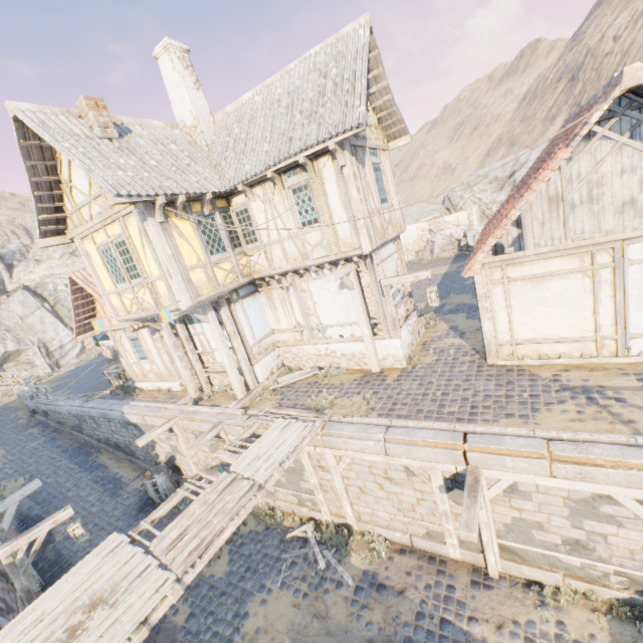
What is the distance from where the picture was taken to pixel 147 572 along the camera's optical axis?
572 cm

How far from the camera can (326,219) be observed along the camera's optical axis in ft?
31.2

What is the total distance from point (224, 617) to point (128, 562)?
375cm

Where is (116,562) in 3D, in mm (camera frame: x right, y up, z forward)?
(-3939, -4613, 6164)

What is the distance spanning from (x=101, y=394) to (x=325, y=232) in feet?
51.0

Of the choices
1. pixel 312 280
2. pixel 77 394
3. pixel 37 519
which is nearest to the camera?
pixel 312 280

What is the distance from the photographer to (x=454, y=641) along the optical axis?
21.0 ft

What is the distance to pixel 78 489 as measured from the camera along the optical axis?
14.5 m

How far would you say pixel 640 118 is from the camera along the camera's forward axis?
6070mm

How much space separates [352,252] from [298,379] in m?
5.03

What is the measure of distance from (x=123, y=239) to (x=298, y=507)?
9.77m

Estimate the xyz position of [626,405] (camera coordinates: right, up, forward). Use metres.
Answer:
(6.16, -1.70, 6.50)

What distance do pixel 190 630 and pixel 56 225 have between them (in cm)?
1211

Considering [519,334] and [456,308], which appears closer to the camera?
[519,334]

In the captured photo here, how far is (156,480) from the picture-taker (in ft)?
41.9

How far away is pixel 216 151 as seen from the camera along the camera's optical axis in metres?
11.5

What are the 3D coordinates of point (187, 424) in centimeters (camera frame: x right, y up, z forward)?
(-482, -370, 1155)

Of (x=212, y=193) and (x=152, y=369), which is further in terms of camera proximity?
(x=152, y=369)

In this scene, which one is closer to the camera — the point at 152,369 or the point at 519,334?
the point at 519,334

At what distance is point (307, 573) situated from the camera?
8.52 meters

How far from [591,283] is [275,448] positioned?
27.9 feet

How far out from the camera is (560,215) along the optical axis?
7.21 m

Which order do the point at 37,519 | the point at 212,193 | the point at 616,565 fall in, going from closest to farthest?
the point at 616,565 → the point at 212,193 → the point at 37,519
